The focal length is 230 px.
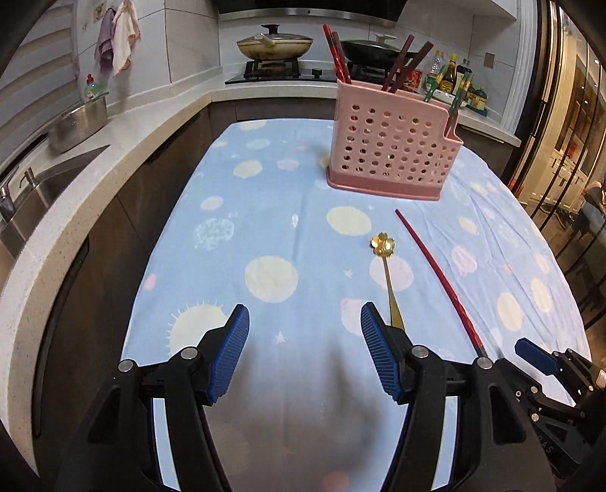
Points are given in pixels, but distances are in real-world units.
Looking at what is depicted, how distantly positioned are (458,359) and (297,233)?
0.700ft

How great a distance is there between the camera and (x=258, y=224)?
26.1 centimetres

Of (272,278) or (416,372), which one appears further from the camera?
(272,278)

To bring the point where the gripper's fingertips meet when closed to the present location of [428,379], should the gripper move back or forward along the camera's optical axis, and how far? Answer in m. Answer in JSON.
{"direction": "back", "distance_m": 0.071}

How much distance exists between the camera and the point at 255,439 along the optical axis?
12.2 centimetres

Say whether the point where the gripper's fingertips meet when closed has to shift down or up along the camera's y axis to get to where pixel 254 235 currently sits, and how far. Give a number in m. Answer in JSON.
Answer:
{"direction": "up", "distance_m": 0.045}

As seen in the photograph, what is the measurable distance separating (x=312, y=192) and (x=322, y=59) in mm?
1118

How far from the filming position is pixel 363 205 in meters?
0.295

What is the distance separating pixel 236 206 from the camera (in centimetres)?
28.0

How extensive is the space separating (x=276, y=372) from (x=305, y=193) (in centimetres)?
22.1

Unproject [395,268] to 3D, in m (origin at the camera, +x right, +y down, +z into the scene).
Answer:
(0.096, 0.024, 0.230)

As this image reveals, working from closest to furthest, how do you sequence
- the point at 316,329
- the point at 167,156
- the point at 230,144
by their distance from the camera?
the point at 316,329 → the point at 230,144 → the point at 167,156

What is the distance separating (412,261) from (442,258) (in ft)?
0.147

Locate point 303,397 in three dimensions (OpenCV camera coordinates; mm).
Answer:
(0, 113, 147)

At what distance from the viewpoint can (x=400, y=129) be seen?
0.796ft

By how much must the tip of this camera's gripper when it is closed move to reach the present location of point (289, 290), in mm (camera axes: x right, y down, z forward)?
(-12, 6, 78)

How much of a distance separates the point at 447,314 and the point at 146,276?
1.032 feet

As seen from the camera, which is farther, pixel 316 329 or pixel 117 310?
pixel 117 310

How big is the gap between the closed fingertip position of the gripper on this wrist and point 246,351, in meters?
0.077

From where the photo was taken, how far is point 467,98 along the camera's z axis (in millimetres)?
808

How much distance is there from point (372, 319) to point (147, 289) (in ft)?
0.698

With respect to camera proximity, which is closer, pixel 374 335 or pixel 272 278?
pixel 374 335

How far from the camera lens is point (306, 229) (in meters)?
0.260

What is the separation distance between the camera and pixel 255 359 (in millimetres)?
165

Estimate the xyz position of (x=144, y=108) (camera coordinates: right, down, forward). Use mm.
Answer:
(-521, -449, 528)

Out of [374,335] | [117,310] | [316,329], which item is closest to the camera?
[374,335]

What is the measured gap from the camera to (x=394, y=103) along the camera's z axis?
0.706 ft
